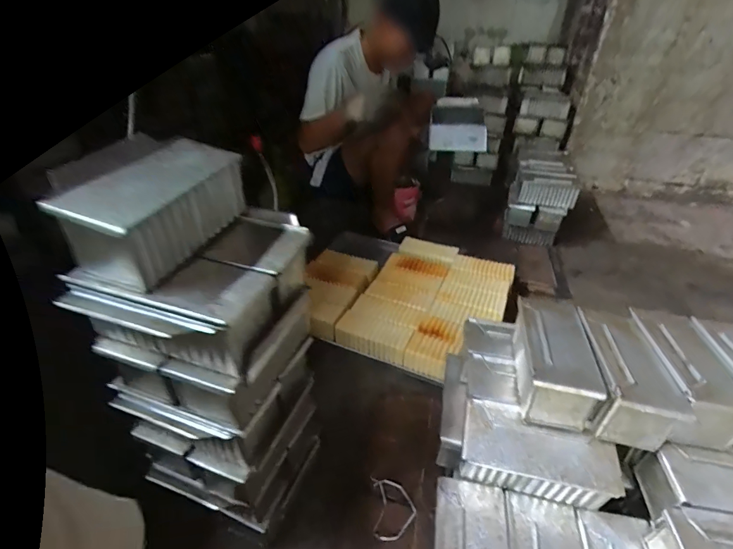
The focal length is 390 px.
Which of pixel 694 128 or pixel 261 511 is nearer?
pixel 261 511

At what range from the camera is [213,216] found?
18.51 inches

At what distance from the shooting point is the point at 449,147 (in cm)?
156.9

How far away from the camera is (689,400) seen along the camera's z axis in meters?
0.516

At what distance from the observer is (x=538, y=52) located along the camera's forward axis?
2.087m

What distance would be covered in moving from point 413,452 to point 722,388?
524 mm

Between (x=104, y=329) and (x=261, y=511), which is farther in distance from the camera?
(x=261, y=511)

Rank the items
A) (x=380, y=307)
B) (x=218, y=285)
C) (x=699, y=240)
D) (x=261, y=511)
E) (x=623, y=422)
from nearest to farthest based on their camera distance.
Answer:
(x=218, y=285) < (x=623, y=422) < (x=261, y=511) < (x=380, y=307) < (x=699, y=240)

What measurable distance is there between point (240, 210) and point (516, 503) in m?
0.575

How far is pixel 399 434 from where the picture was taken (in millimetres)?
853

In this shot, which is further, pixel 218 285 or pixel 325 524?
pixel 325 524

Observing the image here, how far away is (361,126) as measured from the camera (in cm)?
127.2

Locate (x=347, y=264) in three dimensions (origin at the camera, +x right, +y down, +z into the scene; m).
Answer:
(-0.060, -0.034, 1.269)

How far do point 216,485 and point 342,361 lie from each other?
1.435ft

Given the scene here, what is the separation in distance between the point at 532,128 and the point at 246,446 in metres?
1.993

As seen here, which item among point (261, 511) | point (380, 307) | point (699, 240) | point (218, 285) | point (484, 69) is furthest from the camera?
point (484, 69)

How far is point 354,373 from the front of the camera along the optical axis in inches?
37.93

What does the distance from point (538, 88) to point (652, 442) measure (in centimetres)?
211.6

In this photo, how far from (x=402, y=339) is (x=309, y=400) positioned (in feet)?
1.193

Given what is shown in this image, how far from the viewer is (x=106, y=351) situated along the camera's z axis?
45.9 centimetres

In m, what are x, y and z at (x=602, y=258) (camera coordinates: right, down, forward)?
(0.920, -0.063, 1.532)

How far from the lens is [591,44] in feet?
6.363

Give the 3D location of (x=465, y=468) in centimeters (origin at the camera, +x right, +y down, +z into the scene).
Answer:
(15.1, 29.6, 59.8)
